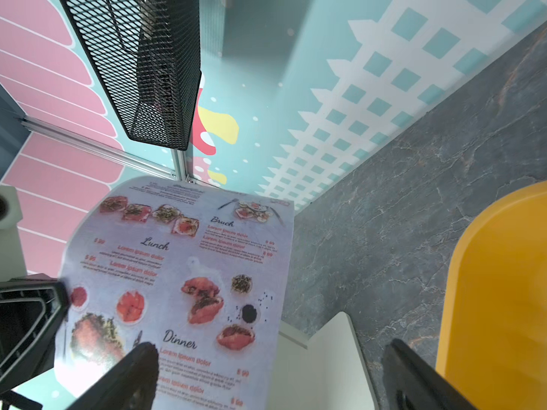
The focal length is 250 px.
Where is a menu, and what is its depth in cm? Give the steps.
Pixel: (181, 297)
Edges: (67, 288), (278, 328)
Size in pixels = sqrt((278 - 67)^2 + (328 - 288)^2) = 215 px
Physical size ≈ 12.7 cm
Distance = focal length * physical size / size in pixels = 250 * 12.7 / 215 = 14.8 cm
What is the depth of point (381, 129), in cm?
48.7
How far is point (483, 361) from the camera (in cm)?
16.3
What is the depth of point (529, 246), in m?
0.165
